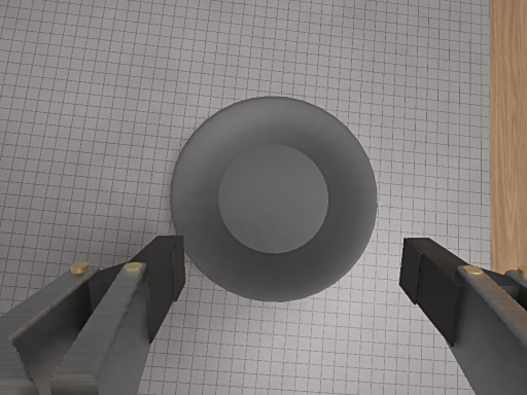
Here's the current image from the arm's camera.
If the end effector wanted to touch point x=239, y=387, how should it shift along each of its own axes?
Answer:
Expressed in the hand's own frame, the displacement to point x=239, y=387 is 2.8 cm to the left, 12.3 cm down and 7.4 cm forward.
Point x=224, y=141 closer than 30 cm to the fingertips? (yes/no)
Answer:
Yes.
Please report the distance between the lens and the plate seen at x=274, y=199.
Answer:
The estimated depth of the plate seen at x=274, y=199 from the camera is 25.1 cm.
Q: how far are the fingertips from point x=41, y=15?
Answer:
The distance separating point x=41, y=15 from the fingertips is 27.0 cm.
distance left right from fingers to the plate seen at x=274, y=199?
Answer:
The lateral move that lines the hand up with the plate seen at x=274, y=199 is 0.5 cm to the left.
